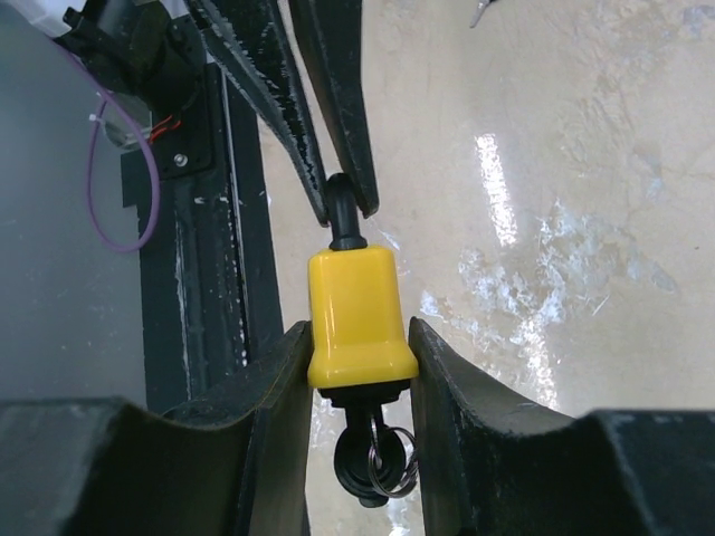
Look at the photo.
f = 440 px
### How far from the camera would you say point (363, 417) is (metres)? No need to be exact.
0.12 metres from the camera.

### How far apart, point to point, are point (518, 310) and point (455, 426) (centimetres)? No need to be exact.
Roughly 32 centimetres in a straight line.

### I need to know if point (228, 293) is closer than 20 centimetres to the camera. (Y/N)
N.

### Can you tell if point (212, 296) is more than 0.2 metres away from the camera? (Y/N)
Y.

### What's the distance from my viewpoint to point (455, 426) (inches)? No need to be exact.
The camera is 3 inches from point (455, 426).

